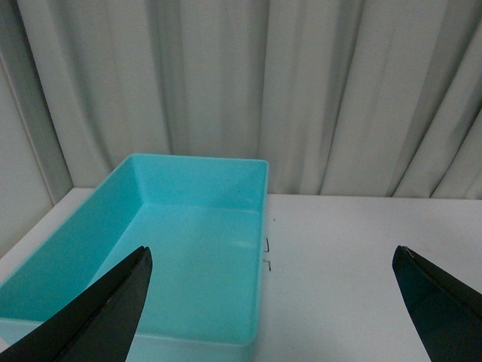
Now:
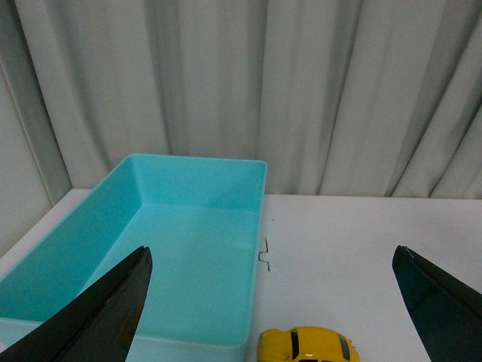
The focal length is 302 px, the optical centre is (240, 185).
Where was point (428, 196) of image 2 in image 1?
[430, 196]
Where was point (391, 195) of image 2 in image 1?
[392, 195]
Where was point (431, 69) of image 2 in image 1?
[434, 70]
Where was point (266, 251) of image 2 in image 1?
[267, 251]
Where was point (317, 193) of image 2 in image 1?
[318, 193]
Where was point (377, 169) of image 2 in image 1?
[378, 169]
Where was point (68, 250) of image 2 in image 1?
[70, 249]
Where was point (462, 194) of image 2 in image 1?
[463, 195]
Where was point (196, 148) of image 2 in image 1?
[198, 148]
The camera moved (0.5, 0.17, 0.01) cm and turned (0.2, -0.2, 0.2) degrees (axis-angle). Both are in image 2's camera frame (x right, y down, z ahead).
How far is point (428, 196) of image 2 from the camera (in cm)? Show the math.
In image 1: (430, 196)
Lens distortion: small
Corrected for the turn = (430, 196) rotated by (-0.2, 0.2, -0.2) degrees = (432, 196)
Parallax in x = 432 − 428 = 4 px, too small to triangulate
Estimated depth ≈ 60.6 cm
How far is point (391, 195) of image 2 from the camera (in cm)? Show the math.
In image 1: (392, 195)
Lens distortion: small
Corrected for the turn = (392, 195) rotated by (-0.2, 0.2, -0.2) degrees = (393, 196)
Parallax in x = 393 − 391 = 2 px, too small to triangulate
Estimated depth ≈ 60.4 cm
